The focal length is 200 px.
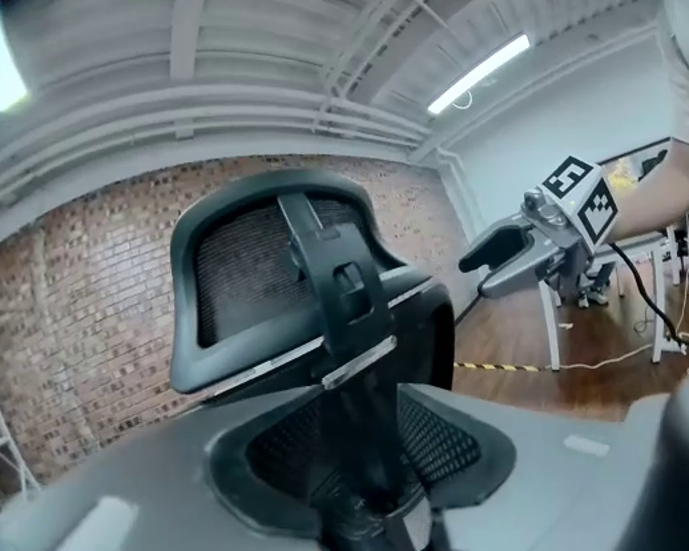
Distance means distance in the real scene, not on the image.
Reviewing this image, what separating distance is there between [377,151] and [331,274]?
2.73 metres

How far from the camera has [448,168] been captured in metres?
2.93

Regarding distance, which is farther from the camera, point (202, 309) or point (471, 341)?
point (471, 341)

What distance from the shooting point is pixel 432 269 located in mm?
2339

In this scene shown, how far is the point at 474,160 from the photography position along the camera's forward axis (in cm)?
242.0

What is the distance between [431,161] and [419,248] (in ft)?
5.29

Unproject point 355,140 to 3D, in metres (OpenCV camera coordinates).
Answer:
(0.114, -1.631, 2.181)

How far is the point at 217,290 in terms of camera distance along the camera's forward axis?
20.3 cm

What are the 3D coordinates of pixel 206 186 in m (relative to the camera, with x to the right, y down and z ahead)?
(-1.028, -0.668, 1.296)

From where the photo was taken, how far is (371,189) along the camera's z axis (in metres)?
2.13

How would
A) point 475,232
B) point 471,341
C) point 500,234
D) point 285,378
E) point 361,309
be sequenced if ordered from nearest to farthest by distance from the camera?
point 285,378
point 361,309
point 500,234
point 471,341
point 475,232

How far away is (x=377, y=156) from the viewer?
2.31 meters

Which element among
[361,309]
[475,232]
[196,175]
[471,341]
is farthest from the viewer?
[475,232]

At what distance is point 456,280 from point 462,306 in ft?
1.27

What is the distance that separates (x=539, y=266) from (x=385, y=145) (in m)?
2.92

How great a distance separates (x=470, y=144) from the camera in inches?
93.75

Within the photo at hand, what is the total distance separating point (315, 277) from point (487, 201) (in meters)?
3.31

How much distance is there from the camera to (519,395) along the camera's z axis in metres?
0.86

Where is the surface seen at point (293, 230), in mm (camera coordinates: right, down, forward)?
(-53, -47, 205)

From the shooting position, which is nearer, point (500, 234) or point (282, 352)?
point (282, 352)

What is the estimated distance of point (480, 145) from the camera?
2.28m

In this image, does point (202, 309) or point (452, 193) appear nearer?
point (202, 309)

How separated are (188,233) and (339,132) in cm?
215.3
